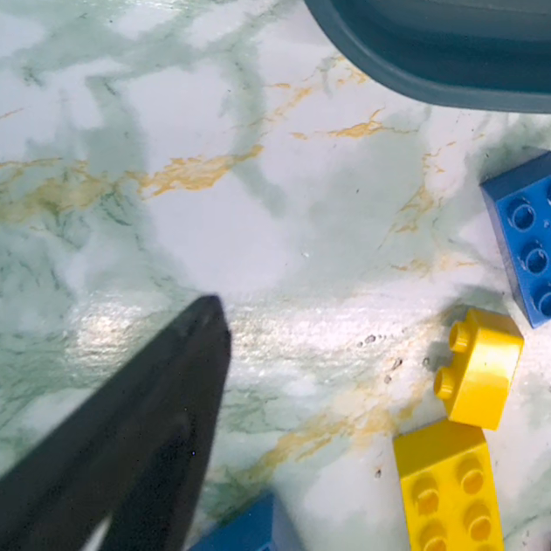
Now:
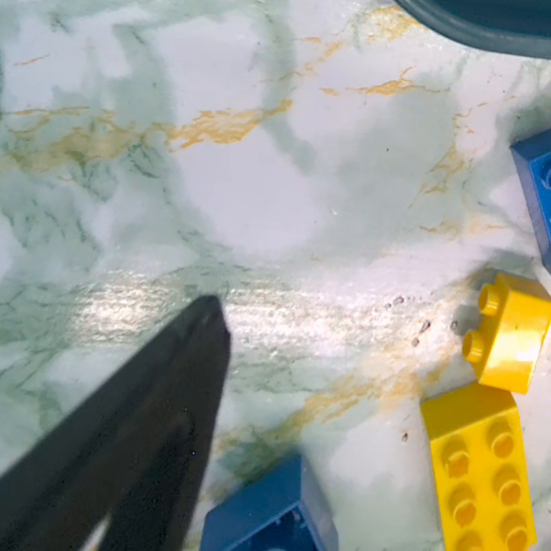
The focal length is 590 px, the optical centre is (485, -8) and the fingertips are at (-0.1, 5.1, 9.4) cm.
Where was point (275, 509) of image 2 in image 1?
[248, 548]
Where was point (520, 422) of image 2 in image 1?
[490, 457]
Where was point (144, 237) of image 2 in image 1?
[117, 284]
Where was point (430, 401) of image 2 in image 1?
[402, 437]
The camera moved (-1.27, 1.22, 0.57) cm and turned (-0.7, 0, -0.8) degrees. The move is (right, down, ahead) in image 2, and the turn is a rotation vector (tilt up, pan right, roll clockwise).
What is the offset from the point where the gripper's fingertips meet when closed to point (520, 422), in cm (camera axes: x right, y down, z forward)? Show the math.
Match in image 1: (490, 457)
Lens distortion: small
Corrected for the turn = (490, 457) rotated by (0.7, 0, 0.8) degrees = (484, 445)
Disparity in x = 484 - 520 = -36 px
Pixels from centre = 484 - 485 = -1 px
Depth = (focal length * move right - pixels from centre * move ahead) / disparity = (590 * (-1.27) - (-1) * 0.57) / (-36) = (-749.3 - (-0.57)) / (-36) = -748.73 / (-36) = 20.8 cm
Right of the camera ~ 1.2 cm
Down from the camera ~ 14.3 cm
From the fingertips = (right, down, depth) - fingertips = (1.2, 14.3, 20.8) - (-0.1, 5.1, 9.4) = (1.3, 9.2, 11.4) cm
If I closed now, would that point be between the fingertips? no
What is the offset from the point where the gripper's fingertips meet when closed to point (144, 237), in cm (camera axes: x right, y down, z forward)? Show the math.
Match in image 1: (117, 284)
Lens distortion: small, but non-square pixels can throw off triangulation
Depth ~ 18.8 cm
Right of the camera ~ -11.0 cm
Down from the camera ~ 7.4 cm
From the fingertips = (right, down, depth) - fingertips = (-11.0, 7.4, 18.8) - (-0.1, 5.1, 9.4) = (-10.9, 2.3, 9.4) cm
If I closed now, would that point be between the fingertips? no
